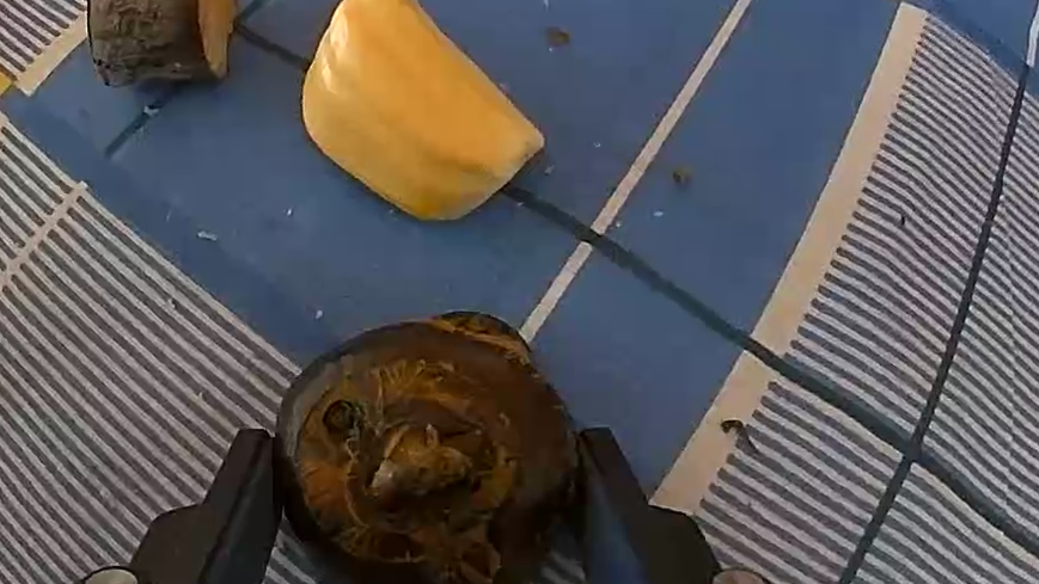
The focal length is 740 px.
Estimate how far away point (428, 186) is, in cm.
13.0
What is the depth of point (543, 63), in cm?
15.3
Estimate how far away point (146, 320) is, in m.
0.138
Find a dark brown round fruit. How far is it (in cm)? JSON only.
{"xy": [427, 462], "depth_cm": 9.8}
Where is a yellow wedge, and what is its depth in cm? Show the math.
Position in the image: (409, 104)
Opposite edges: (330, 19), (481, 204)
Size in the image = sqrt((481 - 330)^2 + (204 - 19)^2) = 239 px
True size: about 4.3 cm
Distance from the camera = focal length * true size / size in the image = 740 * 4.3 / 239 = 13.3 cm
